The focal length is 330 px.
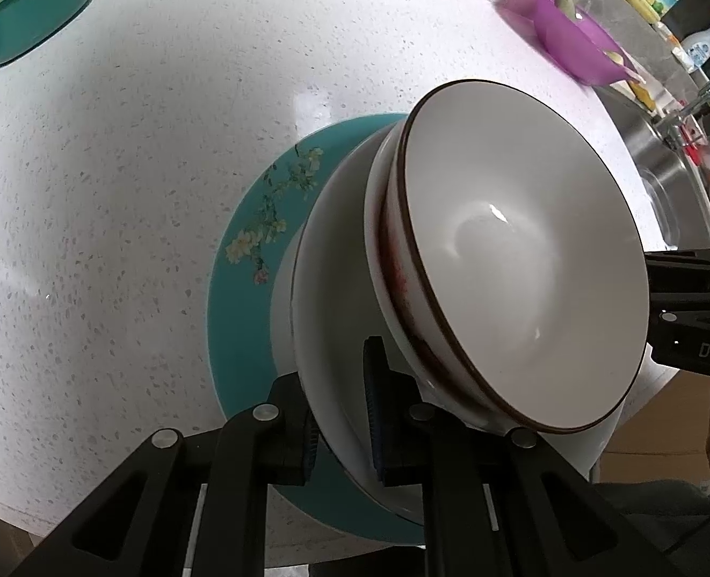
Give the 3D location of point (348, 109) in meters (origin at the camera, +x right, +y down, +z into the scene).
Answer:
(-0.004, -0.131, 0.218)

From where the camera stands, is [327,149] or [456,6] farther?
[456,6]

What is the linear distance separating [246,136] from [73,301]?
0.526ft

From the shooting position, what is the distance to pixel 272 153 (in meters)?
0.199

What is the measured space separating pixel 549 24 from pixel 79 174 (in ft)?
2.012

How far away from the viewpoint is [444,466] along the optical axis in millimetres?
63

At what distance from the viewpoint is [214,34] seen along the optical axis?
198 mm

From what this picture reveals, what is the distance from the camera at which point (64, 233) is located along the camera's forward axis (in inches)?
6.07

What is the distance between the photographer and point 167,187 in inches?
7.02

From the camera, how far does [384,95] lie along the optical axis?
9.11 inches

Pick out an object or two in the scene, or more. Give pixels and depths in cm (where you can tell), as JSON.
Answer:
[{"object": "teal plate", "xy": [242, 305]}, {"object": "speckled white worktop", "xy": [113, 162], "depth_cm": 16.9}, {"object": "wider white dish", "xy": [323, 296]}, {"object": "brown-rimmed bowl", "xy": [516, 263]}, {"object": "red-streaked wall", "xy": [387, 263]}]

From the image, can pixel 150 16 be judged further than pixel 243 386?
Yes

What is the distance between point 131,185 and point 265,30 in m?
0.174

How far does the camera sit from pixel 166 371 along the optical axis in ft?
0.541

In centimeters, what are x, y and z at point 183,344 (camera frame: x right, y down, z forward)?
(-9.8, 3.4, 17.1)

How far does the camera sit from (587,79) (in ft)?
1.155

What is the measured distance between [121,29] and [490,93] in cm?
32.3
